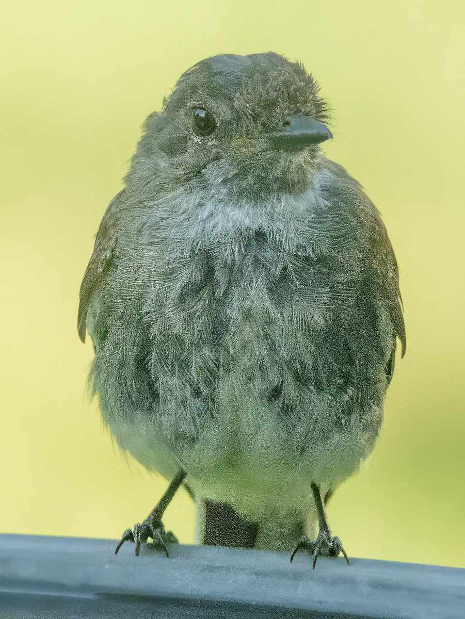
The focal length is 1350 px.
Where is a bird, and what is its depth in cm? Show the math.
Location: (241, 308)
Endpoints: (234, 55), (253, 546)
Size in the image = sqrt((253 - 234)**2 + (546 - 55)**2) = 491 px
Actual size ~ 10.0 cm
Distance from the camera = focal length * actual size / size in the image = 1350 * 10.0 / 491 = 27.5 cm
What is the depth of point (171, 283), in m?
0.27
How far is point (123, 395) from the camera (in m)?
0.28
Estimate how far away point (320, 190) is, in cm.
28.0
